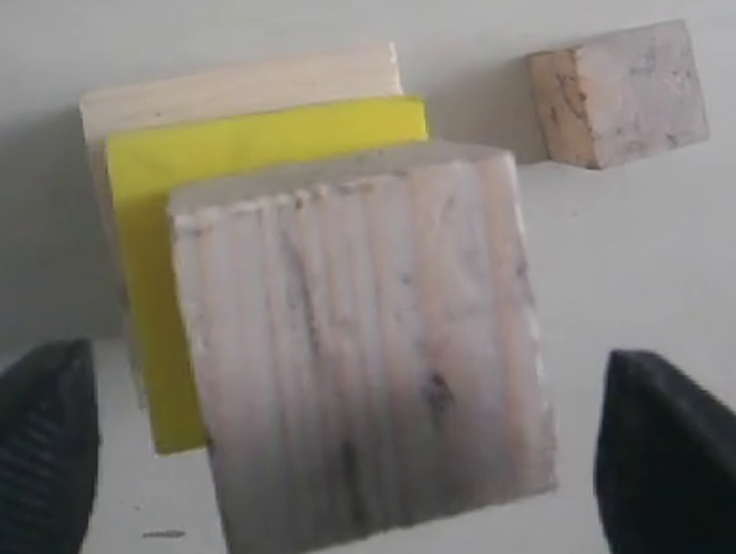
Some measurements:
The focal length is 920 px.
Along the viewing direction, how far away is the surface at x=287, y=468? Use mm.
Somewhere near 130 mm.
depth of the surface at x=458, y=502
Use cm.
About 13.5 cm.
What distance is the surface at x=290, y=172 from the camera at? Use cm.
The surface at x=290, y=172 sits about 15.1 cm away.
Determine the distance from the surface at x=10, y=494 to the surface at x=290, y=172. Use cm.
Estimated: 7.2 cm.
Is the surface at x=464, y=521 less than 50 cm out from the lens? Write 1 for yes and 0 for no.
1
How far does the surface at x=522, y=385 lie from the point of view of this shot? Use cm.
Roughly 13.4 cm from the viewpoint.
